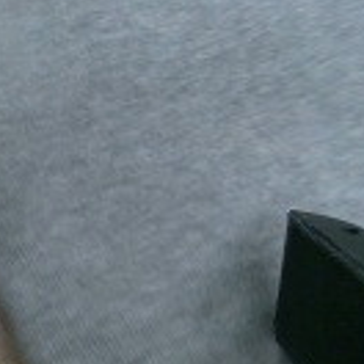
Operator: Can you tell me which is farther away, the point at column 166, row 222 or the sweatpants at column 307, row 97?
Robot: Looks like the sweatpants at column 307, row 97.
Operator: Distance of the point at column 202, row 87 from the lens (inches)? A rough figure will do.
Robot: The camera is 5 in from the point at column 202, row 87.
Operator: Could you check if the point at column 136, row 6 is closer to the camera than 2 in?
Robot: no
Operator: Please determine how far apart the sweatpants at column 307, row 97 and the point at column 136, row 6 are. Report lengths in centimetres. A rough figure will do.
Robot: Looks like 4 cm.
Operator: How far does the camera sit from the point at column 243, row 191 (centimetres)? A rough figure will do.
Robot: The point at column 243, row 191 sits about 11 cm away.
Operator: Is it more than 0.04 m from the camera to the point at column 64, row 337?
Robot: yes
